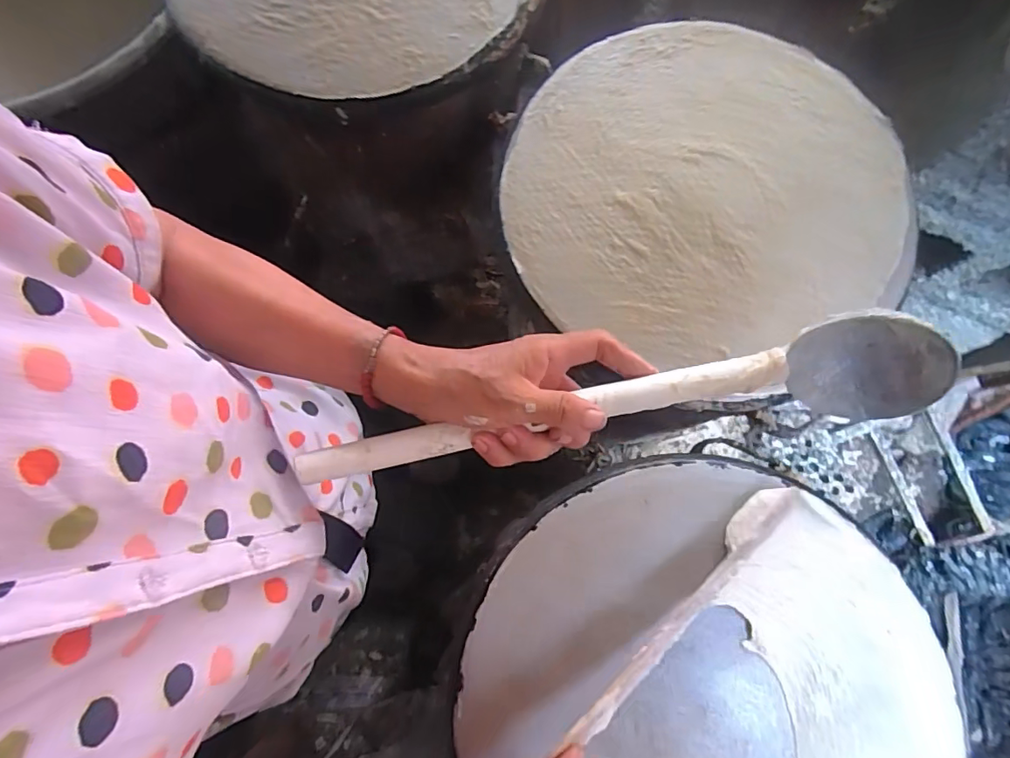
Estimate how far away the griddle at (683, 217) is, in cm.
48.3
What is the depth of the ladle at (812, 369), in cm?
32.3
